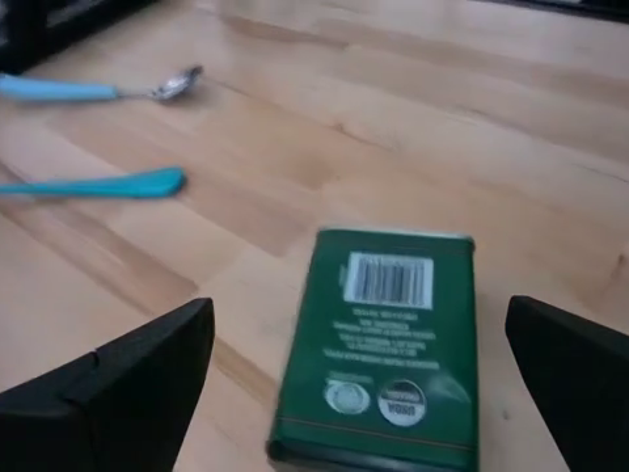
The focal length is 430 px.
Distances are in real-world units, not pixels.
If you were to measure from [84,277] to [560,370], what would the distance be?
0.644 ft

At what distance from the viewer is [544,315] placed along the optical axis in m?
0.091

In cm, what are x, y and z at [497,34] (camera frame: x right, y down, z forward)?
(12.7, -13.9, 29.0)

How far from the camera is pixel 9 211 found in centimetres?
23.7

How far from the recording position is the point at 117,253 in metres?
0.208

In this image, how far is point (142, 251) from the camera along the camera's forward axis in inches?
8.13

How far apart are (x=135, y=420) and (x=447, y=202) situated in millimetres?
166

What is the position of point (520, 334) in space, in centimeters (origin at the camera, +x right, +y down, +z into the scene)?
(4.9, 2.4, 9.9)

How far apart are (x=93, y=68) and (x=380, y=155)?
0.818 ft

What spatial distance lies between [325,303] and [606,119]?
0.193 m

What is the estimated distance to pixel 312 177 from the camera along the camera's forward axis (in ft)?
0.734

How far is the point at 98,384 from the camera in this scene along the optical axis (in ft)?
0.212

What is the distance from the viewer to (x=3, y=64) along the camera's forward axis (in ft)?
1.102

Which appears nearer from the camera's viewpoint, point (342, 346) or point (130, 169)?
point (342, 346)

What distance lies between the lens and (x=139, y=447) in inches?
2.90

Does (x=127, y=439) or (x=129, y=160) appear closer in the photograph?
(x=127, y=439)

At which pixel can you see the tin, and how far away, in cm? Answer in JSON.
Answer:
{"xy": [379, 348], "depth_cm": 12.9}
